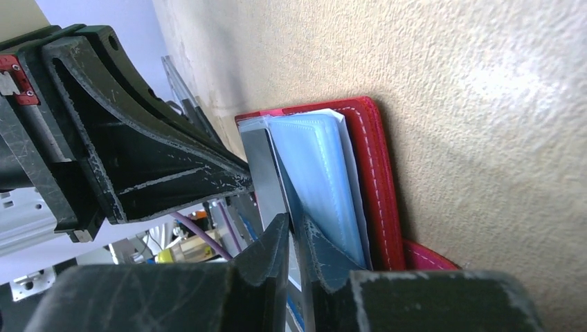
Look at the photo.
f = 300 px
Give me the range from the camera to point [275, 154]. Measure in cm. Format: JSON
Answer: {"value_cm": 14.7}
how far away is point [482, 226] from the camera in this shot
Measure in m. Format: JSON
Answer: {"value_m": 0.060}
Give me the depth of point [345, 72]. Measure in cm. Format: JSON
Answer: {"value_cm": 8.4}
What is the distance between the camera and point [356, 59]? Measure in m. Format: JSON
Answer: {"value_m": 0.078}
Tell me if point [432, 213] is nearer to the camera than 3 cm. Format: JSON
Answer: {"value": false}
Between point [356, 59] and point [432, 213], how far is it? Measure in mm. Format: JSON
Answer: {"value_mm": 43}
